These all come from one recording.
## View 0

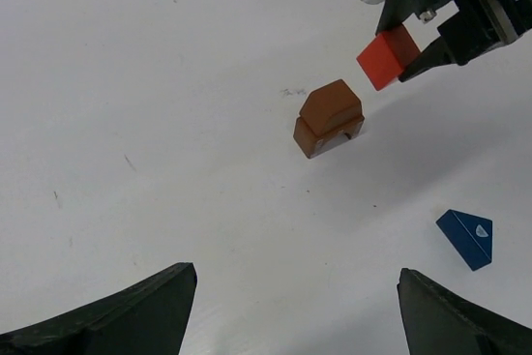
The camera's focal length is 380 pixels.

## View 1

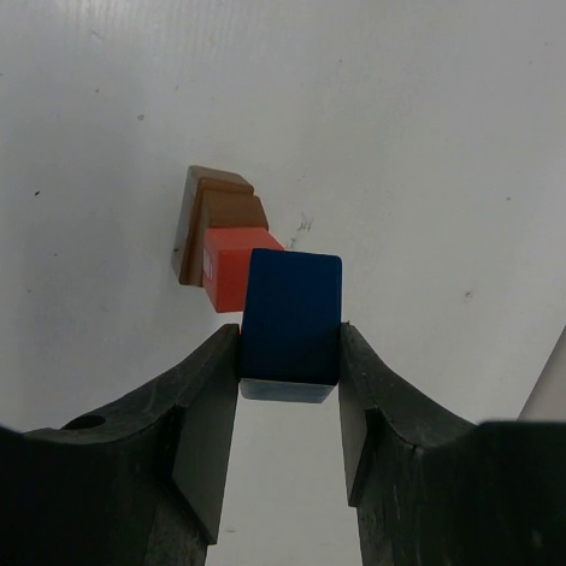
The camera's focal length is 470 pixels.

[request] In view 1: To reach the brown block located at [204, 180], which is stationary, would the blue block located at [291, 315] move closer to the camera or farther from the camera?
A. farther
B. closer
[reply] A.
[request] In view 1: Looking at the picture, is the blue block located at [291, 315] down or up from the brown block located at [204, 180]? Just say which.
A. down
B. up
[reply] A.
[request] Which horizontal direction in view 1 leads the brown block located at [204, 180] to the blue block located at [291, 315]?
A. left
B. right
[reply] B.
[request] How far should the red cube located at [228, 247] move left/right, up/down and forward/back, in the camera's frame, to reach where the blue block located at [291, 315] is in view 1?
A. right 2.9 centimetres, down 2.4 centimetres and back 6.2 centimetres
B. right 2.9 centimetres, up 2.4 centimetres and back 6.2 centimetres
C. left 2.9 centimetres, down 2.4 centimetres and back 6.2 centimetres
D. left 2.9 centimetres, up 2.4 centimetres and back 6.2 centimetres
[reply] A.
